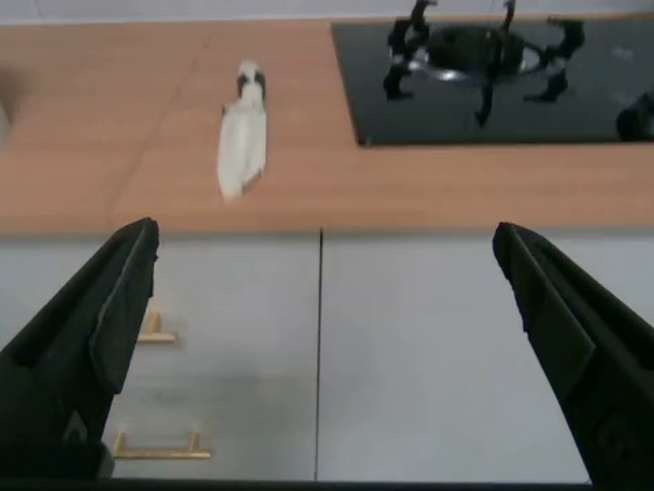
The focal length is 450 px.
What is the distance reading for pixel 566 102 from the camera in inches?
18.98

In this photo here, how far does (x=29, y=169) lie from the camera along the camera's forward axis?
0.35 metres

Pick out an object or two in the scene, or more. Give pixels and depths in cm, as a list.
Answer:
- knife [241, 130]: 39.0 cm

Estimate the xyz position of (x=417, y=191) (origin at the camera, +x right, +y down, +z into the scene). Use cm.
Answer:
(6.8, -4.1, 34.7)

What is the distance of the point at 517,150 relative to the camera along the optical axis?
0.40 metres

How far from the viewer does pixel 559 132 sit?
42.9 centimetres

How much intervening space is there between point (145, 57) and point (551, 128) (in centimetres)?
51.2

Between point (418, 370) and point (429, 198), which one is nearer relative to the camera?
point (429, 198)

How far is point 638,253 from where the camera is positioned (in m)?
0.39

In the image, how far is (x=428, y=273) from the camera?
0.39 metres

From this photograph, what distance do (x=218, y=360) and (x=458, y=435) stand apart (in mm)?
383

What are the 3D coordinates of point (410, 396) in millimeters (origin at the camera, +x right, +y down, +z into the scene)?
(101, 185, 551)

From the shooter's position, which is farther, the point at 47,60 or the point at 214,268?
the point at 47,60

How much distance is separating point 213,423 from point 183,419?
0.04 meters

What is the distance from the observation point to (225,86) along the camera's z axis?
51.0 cm

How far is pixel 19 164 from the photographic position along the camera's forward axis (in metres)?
0.36

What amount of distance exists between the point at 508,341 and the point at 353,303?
0.19 metres
